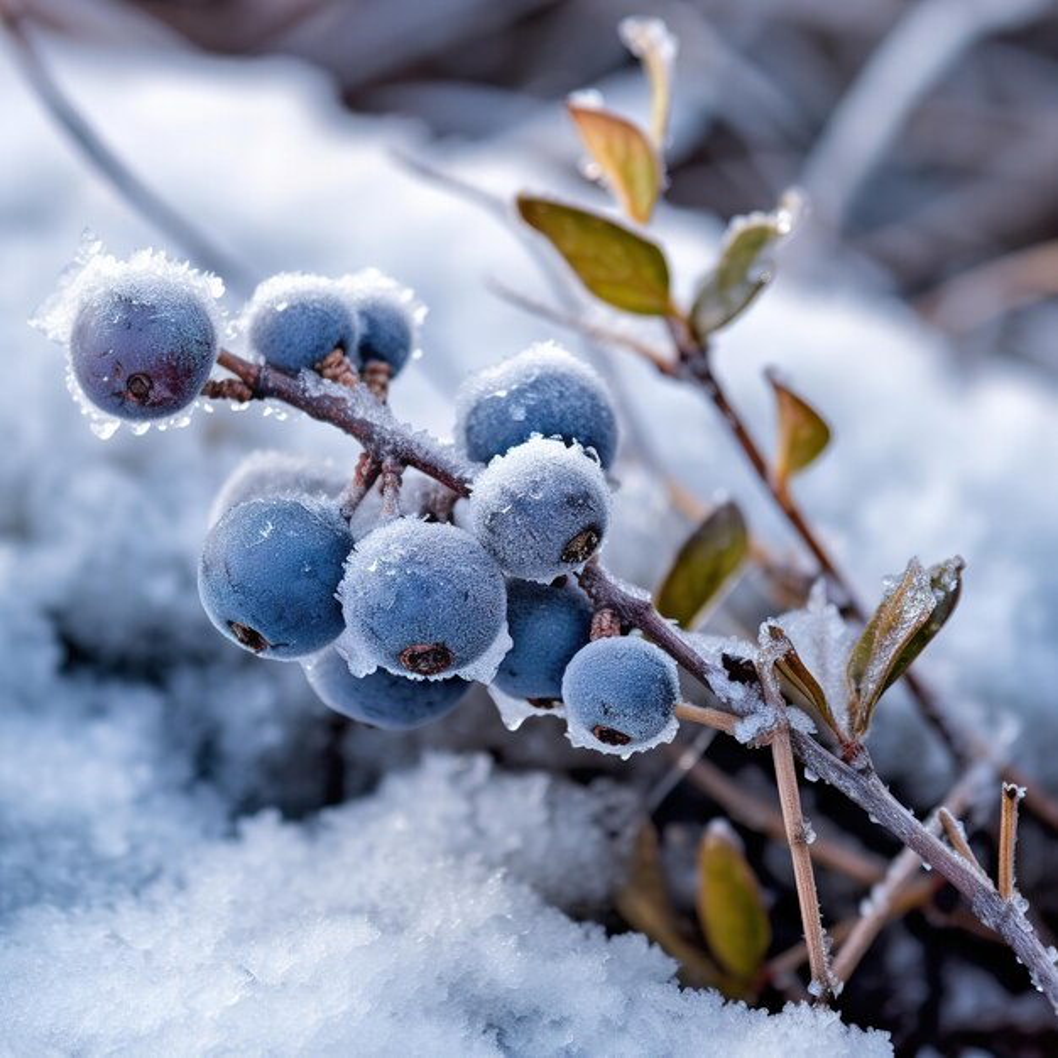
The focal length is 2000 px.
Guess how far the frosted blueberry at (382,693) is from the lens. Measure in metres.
0.154 m

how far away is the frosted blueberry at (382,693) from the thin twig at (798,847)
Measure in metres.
0.034 m

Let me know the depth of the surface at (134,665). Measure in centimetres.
20.0 cm

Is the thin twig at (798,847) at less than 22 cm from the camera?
Yes

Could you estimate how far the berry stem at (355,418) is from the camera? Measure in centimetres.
14.8 cm

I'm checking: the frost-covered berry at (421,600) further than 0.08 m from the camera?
Yes

